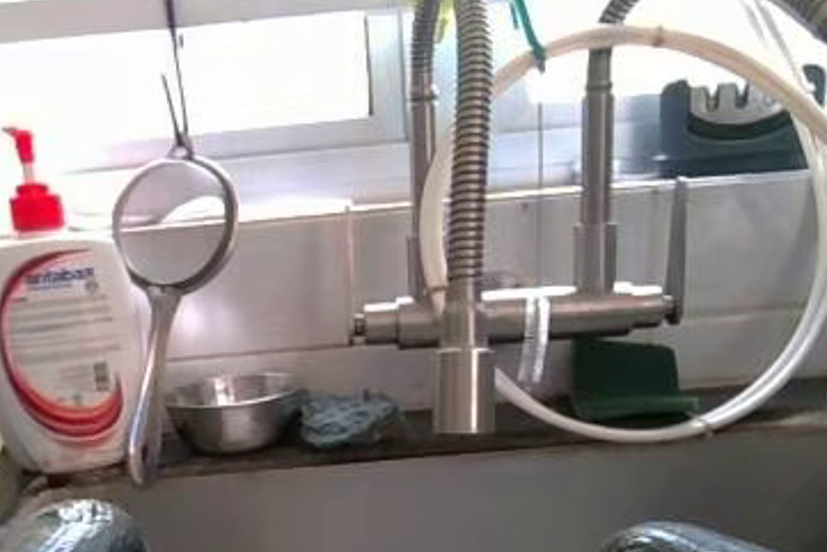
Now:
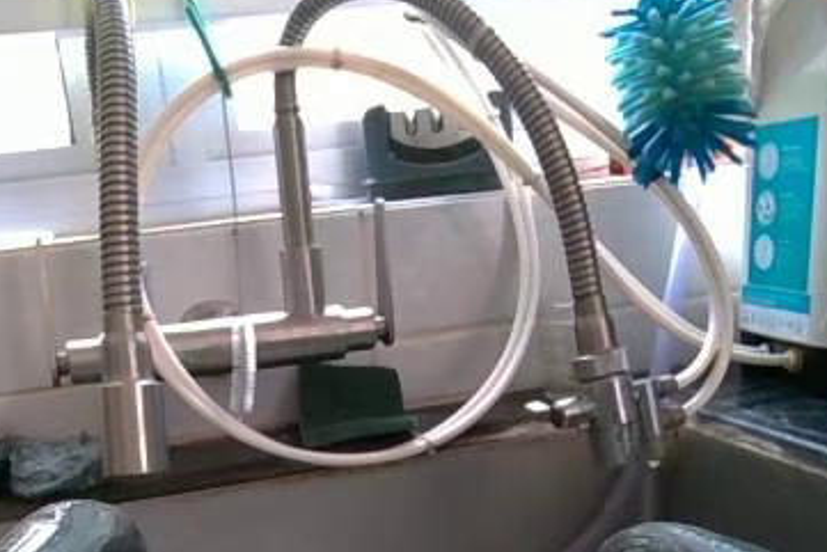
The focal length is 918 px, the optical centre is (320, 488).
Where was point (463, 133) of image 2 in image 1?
[769, 110]
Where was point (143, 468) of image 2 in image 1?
[472, 428]
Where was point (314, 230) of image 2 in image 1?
[612, 206]
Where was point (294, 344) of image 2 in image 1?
[582, 318]
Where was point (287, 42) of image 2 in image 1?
[608, 19]
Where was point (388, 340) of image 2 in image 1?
[674, 319]
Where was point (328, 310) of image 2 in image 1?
[617, 286]
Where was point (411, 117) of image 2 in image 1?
[713, 93]
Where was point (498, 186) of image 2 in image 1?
[802, 165]
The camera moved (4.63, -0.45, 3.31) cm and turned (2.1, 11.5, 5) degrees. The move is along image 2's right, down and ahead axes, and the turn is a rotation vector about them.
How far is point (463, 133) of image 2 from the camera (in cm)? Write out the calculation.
In image 1: (769, 110)
Lens distortion: small
With the camera's turn undone = (769, 110) rotated by (-2.1, -11.5, -5) degrees = (525, 146)
Shift in x = 525 - 463 = 62 px
Pixels from centre = 525 - 320 = 205 px
Depth = (focal length * move right - pixels from centre * move ahead) / shift = (918 * 4.63 - 205 * 3.31) / 62 = (4250.34 - 678.55) / 62 = 3571.79 / 62 = 57.6 cm
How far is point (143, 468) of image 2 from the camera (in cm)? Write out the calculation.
In image 1: (472, 428)
Lens distortion: small
With the camera's turn undone = (472, 428) rotated by (-2.1, -11.5, -5) degrees = (282, 457)
Shift in x = 282 - 143 = 139 px
Pixels from centre = 282 - 320 = -38 px
Depth = (focal length * move right - pixels from centre * move ahead) / shift = (918 * 4.63 - (-38) * 3.31) / 139 = (4250.34 - (-125.78)) / 139 = 4376.12 / 139 = 31.5 cm
